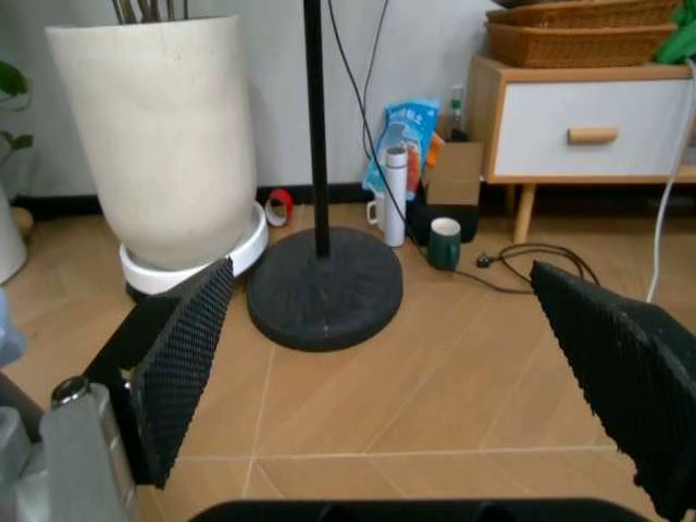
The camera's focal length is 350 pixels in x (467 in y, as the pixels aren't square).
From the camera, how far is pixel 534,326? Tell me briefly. Pixel 534,326 lies at roughly 0.834 metres from the camera.
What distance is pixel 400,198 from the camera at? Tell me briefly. In camera coordinates, pixel 400,198 has a depth of 1.041 metres.
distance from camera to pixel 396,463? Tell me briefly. From the lens, pixel 396,463 is about 0.609 metres away.
